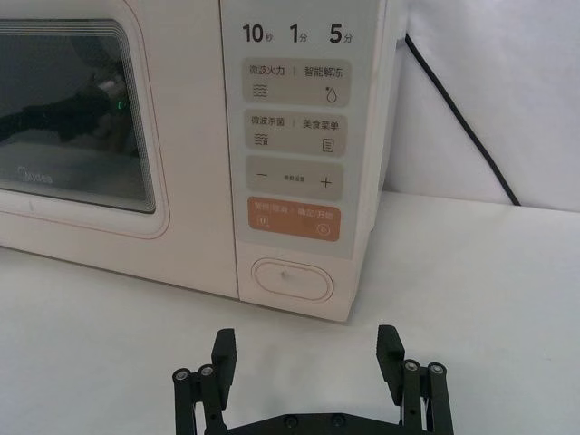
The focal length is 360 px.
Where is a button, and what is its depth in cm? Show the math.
Pixel: (294, 280)
Opposite edges: (252, 271), (332, 288)
Size in the image = sqrt((332 - 252)^2 + (288 - 271)^2) = 82 px
Physical size ≈ 5.6 cm
Depth = focal length * physical size / size in the image = 360 * 5.6 / 82 = 24.6 cm
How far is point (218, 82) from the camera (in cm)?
19.7
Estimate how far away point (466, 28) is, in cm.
39.2
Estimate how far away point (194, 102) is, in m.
0.207
